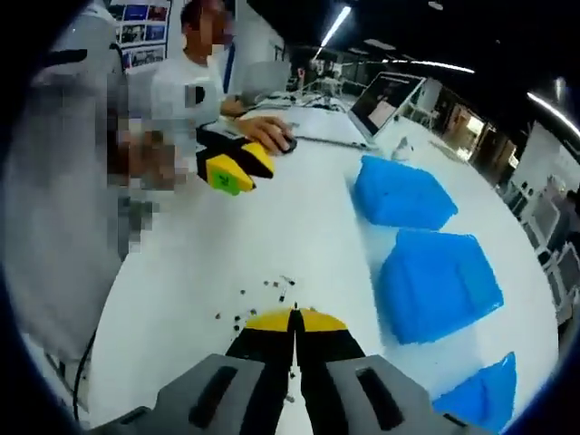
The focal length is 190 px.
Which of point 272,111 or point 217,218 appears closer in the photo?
point 217,218

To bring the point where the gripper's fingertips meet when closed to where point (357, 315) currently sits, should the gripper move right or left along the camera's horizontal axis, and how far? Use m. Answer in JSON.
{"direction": "right", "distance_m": 0.052}

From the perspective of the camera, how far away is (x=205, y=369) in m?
0.045

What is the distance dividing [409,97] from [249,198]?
17.46 inches

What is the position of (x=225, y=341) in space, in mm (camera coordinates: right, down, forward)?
(-64, 111, 139)

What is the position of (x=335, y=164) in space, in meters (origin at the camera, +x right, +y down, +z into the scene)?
(0.085, -0.114, 0.384)

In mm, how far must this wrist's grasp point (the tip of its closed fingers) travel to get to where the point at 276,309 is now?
60

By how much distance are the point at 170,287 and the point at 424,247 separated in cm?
29.4

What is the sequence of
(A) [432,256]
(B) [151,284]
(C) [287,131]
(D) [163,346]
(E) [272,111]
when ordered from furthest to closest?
(E) [272,111], (C) [287,131], (A) [432,256], (B) [151,284], (D) [163,346]

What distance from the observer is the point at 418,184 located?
0.336 metres

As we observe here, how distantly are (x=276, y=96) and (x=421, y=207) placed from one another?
3.181 feet

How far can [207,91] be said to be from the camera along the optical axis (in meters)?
0.164

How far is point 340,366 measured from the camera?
0.050 m

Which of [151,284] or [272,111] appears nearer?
[151,284]

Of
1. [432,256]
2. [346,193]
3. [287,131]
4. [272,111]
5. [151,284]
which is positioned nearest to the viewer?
[151,284]

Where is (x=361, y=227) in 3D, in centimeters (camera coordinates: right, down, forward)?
(9.3, 1.3, 26.0)

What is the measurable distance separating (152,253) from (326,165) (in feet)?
1.131

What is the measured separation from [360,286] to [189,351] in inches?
7.42

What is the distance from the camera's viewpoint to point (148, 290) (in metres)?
0.156

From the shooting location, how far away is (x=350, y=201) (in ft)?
0.982

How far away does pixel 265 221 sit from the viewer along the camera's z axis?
250mm

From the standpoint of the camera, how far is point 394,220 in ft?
0.854

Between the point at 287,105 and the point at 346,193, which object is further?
the point at 287,105

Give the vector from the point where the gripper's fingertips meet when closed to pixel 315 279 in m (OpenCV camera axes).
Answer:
(0.011, 0.010, 0.070)

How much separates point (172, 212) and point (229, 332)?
0.194 metres

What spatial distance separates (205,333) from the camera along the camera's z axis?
14.0 cm

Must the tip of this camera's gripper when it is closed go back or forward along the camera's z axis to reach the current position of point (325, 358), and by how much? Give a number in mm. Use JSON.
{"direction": "back", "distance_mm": 68}
